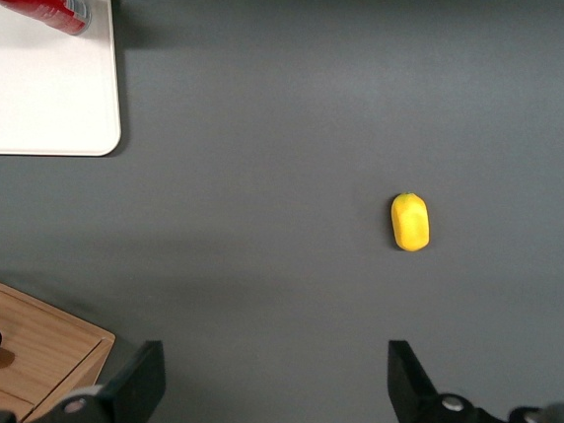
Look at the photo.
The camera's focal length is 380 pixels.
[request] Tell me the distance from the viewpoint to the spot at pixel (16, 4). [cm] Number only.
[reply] 39.4
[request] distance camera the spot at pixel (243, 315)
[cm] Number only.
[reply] 57.0
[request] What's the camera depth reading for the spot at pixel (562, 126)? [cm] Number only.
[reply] 51.2
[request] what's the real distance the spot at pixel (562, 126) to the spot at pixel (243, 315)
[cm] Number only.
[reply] 52.8
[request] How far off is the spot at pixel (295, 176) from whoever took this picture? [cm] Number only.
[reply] 52.9
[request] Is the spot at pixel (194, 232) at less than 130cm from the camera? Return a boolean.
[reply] true
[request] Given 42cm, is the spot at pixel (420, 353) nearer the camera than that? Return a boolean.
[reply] false
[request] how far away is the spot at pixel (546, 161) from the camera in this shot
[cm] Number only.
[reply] 52.1
